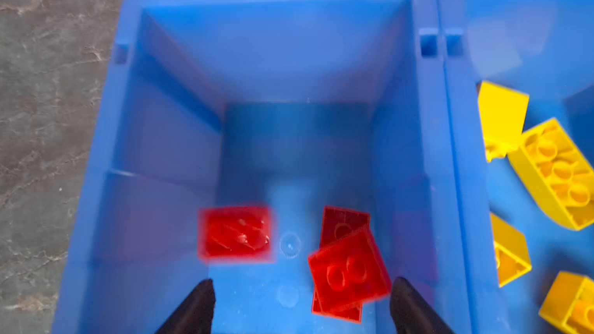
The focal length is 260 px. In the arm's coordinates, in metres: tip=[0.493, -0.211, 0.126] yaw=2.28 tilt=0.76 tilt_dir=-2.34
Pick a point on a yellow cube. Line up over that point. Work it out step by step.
Yellow cube: at (592, 316)
Where the gripper would land: (310, 267)
Gap right in the picture ≈ 0.167 m
Gap up in the picture ≈ -0.028 m
Picture right, in the arm's axes = (cos(yaw), sin(yaw)) = (cos(2.28), sin(2.28)) = (-0.651, 0.759)
Picture up, in the arm's axes = (-sin(yaw), cos(yaw)) = (-0.759, -0.651)
Move = gap right * picture right + gap up * picture up = 0.167 * (-0.651, 0.759) + (-0.028) * (-0.759, -0.651) = (-0.087, 0.145) m
New position = tip + move = (0.493, -0.211) + (-0.087, 0.145) = (0.406, -0.066) m
Length of the move = sqrt((-0.087)^2 + 0.145^2) = 0.169 m
Lined up before moving (within 0.02 m)? 0.169 >= 0.02, so no
